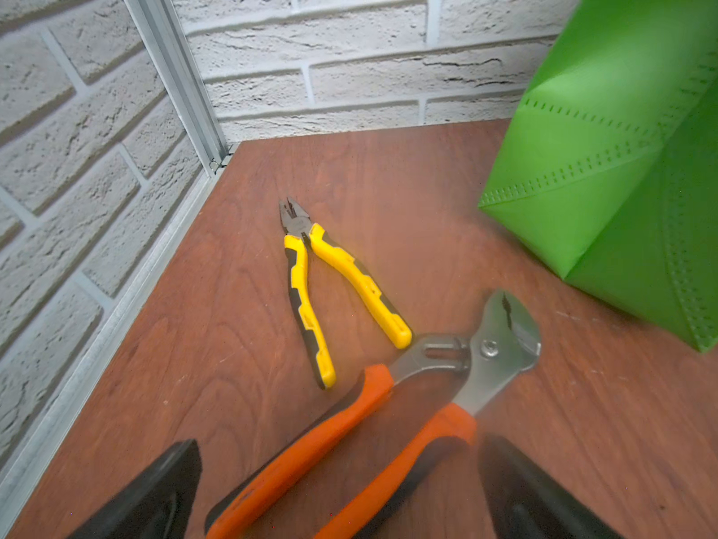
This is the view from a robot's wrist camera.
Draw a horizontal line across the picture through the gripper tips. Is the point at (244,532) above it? no
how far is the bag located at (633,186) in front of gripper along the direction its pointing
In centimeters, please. approximately 9.4 cm
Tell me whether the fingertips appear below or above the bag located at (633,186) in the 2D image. below
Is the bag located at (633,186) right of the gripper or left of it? right
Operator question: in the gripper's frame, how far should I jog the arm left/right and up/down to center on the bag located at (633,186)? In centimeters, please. 14.9 cm right, 5.8 cm up
